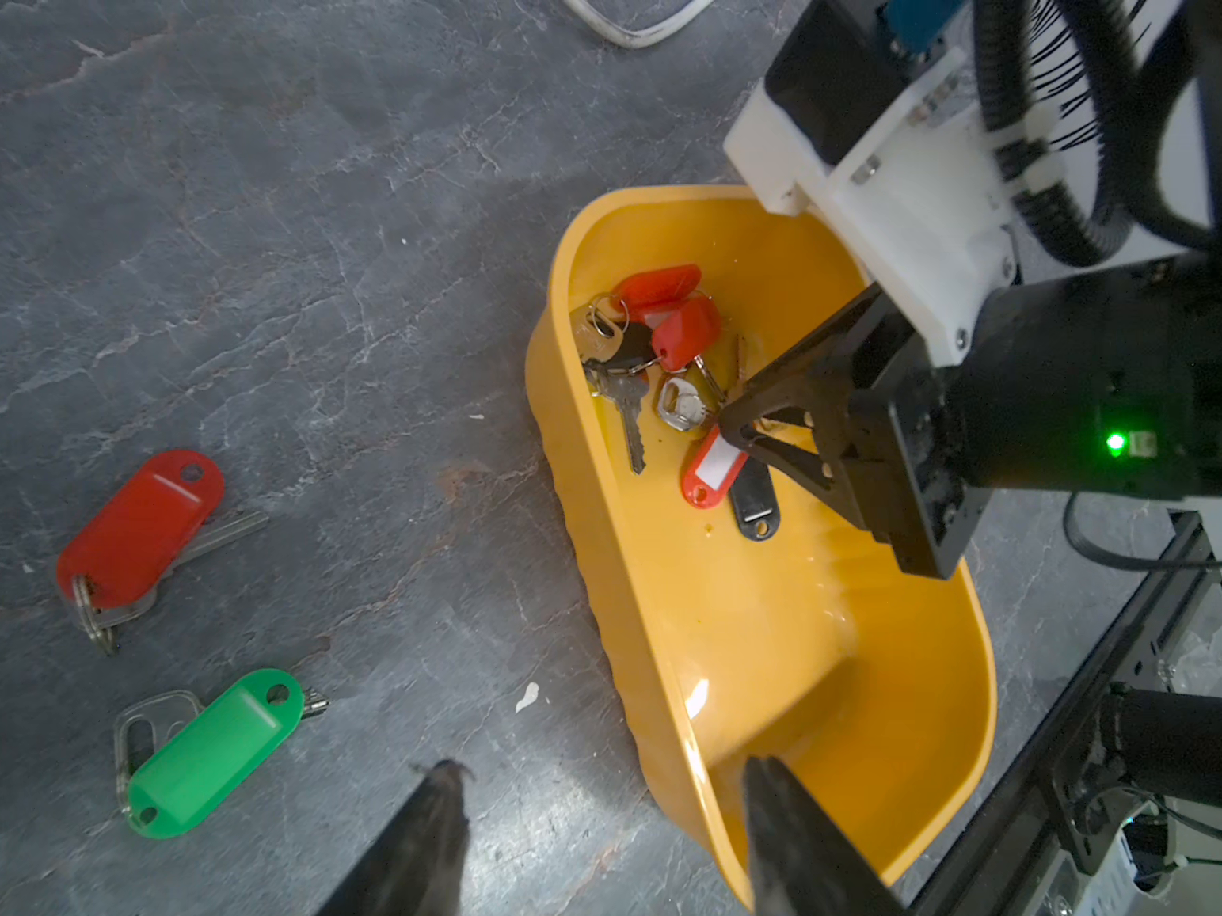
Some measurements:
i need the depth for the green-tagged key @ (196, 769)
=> Around 153 millimeters.
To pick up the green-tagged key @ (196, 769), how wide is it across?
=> I'd say 22 millimeters.
